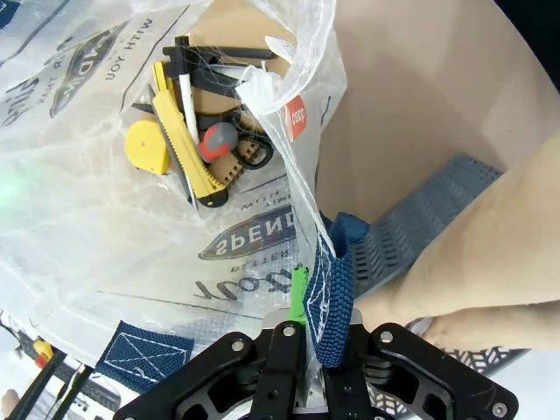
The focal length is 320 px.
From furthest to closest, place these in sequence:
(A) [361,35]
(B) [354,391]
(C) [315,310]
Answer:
(A) [361,35] > (C) [315,310] > (B) [354,391]

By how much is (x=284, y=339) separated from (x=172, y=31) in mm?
354

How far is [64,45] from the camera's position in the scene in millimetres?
320

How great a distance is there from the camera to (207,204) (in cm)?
36.3

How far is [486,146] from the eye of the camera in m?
0.318

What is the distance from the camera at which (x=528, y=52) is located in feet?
0.848

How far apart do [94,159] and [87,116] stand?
6.1cm

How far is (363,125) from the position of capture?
33.2 cm

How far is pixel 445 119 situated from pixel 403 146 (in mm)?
61

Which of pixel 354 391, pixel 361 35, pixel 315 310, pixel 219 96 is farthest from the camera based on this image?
pixel 219 96

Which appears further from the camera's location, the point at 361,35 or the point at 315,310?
the point at 361,35

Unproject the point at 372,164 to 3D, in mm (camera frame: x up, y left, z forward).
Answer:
(60, -105, 349)

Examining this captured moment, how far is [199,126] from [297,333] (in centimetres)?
28.7

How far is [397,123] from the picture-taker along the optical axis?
1.068 feet

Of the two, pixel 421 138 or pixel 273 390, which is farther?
pixel 421 138

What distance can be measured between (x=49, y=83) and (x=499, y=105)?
1.989 ft

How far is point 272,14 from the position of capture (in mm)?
291

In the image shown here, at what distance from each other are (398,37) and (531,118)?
0.200 meters

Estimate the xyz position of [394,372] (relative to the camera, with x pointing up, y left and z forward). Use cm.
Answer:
(-5.2, -3.8, 9.2)

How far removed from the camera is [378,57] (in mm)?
298

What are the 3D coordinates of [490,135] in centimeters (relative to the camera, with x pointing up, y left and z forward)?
(9.7, -25.2, 31.1)

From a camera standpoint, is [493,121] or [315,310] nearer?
[315,310]

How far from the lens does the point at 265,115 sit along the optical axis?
0.366ft
